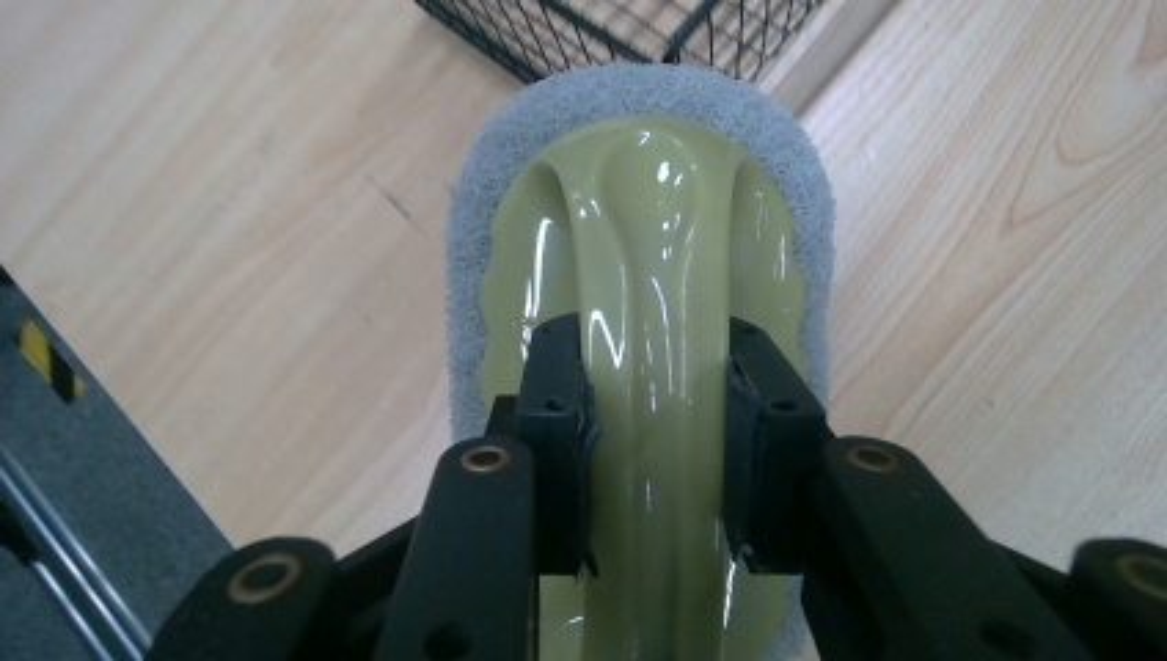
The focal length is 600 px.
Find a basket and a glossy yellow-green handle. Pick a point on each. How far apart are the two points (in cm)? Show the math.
Basket: pixel (546, 37), depth ≈ 25.0 cm
Glossy yellow-green handle: pixel (642, 229), depth ≈ 8.8 cm
Gap across the image ≈ 11.1 cm
Depth gap = 25.0 - 8.8 = 16.2 cm
Total distance = sqrt(gap across the image^2 + depth gap^2) = sqrt(11.1^2 + 16.2^2) = 19.6 cm
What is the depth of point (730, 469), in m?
0.084
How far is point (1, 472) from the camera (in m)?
1.218
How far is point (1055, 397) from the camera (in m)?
0.194
